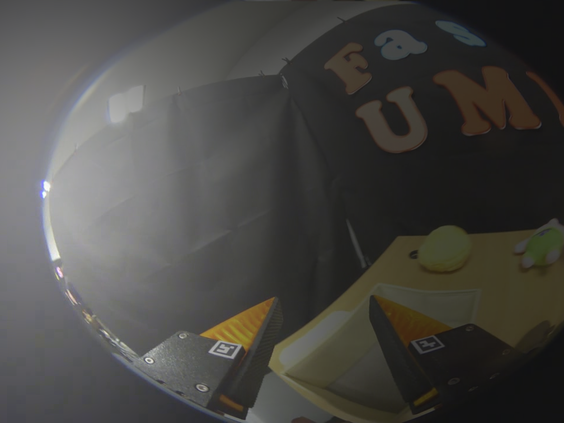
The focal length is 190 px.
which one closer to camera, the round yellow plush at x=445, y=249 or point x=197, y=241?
round yellow plush at x=445, y=249
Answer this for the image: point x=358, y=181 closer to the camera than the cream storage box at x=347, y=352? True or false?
false
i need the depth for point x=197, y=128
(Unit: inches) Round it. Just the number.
34
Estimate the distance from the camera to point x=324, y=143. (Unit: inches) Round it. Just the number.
40
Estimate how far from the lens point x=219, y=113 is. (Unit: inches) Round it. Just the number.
36
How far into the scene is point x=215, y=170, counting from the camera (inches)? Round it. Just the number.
34
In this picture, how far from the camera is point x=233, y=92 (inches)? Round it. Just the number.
38
